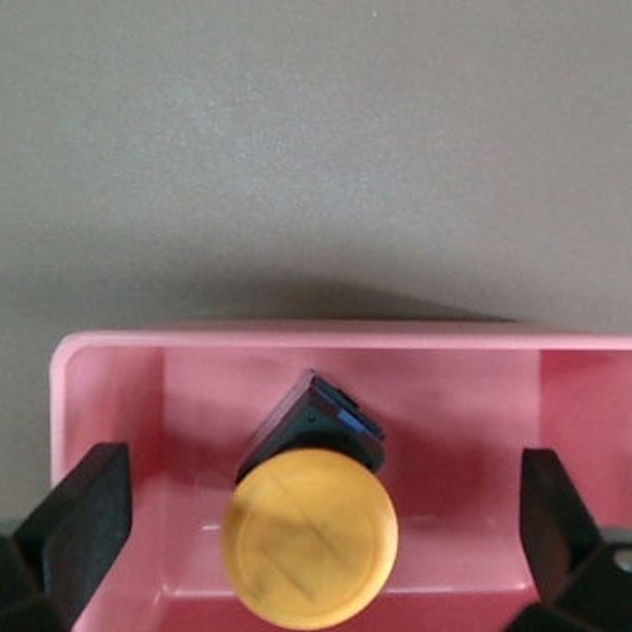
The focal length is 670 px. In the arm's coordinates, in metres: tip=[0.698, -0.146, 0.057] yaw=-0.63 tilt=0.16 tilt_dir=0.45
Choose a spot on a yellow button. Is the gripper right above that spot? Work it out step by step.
Yellow button: at (311, 521)
Spot straight below the gripper: (331, 464)
Gap right in the image ≈ -0.004 m
Gap up in the image ≈ -0.004 m
Image right, in the arm's axes = (cos(yaw), sin(yaw)) = (cos(-0.63), sin(-0.63)) = (0.808, -0.589)
Image up, in the arm's axes = (-sin(yaw), cos(yaw)) = (0.589, 0.808)
Move = gap right * image right + gap up * image up = -0.004 * (0.808, -0.589) + (-0.004) * (0.589, 0.808) = (-0.006, -0.001) m
Goal = tip + move = (0.698, -0.146) + (-0.006, -0.001) = (0.692, -0.147) m
Distance to move = sqrt((-0.006)^2 + (-0.001)^2) = 0.006 m
Lined up (within 0.02 m)? 0.006 < 0.02, so yes
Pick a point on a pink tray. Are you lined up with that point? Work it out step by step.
Pink tray: at (461, 395)
Spot straight below the gripper: (331, 464)
Gap right in the image ≈ 0.046 m
Gap up in the image ≈ 0.001 m
Image right, in the arm's axes = (cos(yaw), sin(yaw)) = (cos(-0.63), sin(-0.63)) = (0.808, -0.589)
Image up, in the arm's axes = (-sin(yaw), cos(yaw)) = (0.589, 0.808)
Move = gap right * image right + gap up * image up = 0.046 * (0.808, -0.589) + 0.001 * (0.589, 0.808) = (0.038, -0.026) m
Goal = tip + move = (0.698, -0.146) + (0.038, -0.026) = (0.736, -0.172) m
Distance to move = sqrt(0.038^2 + (-0.026)^2) = 0.046 m
Lined up (within 0.02 m)? 0.046 >= 0.02, so no
